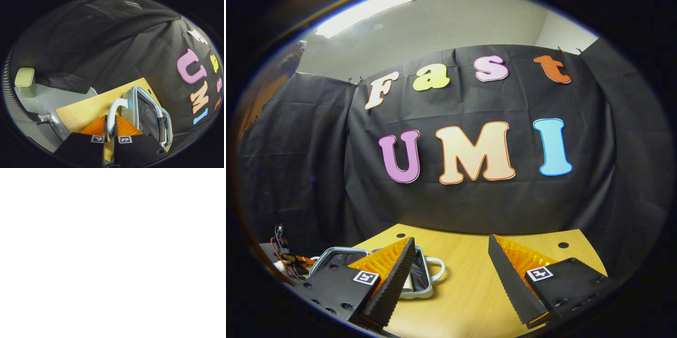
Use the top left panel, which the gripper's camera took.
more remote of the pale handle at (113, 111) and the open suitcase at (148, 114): open suitcase
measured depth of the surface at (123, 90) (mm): 275
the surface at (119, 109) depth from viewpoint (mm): 199
